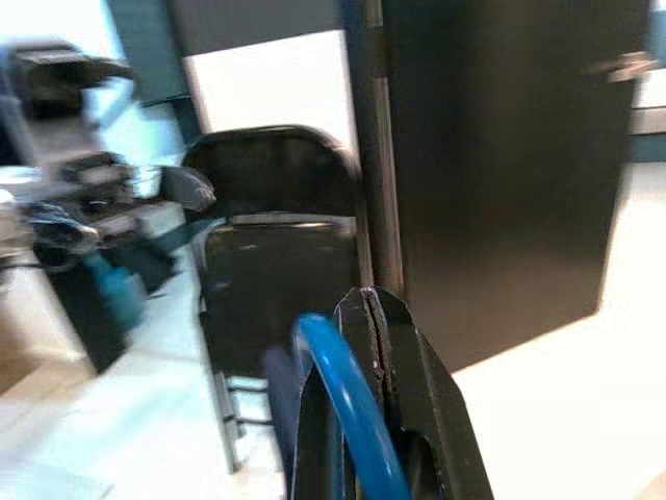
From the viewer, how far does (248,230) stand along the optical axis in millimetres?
898

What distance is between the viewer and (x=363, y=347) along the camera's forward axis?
8.0cm

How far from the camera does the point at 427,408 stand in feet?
0.226

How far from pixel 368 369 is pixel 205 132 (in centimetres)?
95.1

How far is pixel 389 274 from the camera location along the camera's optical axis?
94.8cm

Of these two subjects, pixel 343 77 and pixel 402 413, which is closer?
pixel 402 413

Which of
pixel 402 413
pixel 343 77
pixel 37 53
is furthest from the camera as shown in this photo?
pixel 343 77

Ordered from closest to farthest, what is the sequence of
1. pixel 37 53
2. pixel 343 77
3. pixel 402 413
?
pixel 402 413
pixel 37 53
pixel 343 77

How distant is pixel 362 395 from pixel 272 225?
83.8 centimetres

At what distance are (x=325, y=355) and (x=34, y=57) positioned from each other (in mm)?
298

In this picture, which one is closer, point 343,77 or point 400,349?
point 400,349

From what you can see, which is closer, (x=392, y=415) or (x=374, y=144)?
(x=392, y=415)

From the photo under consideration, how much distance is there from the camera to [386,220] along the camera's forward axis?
909mm

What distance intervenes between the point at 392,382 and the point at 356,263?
0.798m

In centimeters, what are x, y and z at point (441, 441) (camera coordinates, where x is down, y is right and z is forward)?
(3.1, 1.7, 6.6)

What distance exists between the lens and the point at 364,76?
0.823m

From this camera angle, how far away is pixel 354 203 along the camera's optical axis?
0.856m

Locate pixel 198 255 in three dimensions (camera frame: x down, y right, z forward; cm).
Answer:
(2.5, -29.7, 92.6)

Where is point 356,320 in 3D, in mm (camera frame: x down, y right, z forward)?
(16, 5, 89)

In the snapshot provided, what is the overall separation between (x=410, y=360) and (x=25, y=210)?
0.310m

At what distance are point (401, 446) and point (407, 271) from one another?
92.2cm

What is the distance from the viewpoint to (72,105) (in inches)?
11.51

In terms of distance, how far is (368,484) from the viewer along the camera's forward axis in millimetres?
59
